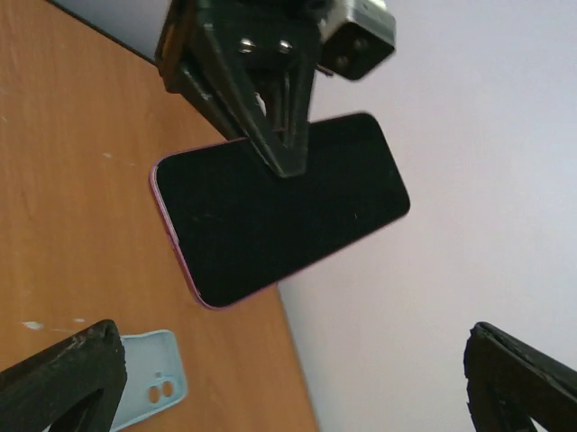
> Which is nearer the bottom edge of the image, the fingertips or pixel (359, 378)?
Pixel (359, 378).
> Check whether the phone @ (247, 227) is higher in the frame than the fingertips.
Yes.
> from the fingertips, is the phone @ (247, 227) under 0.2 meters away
Yes.
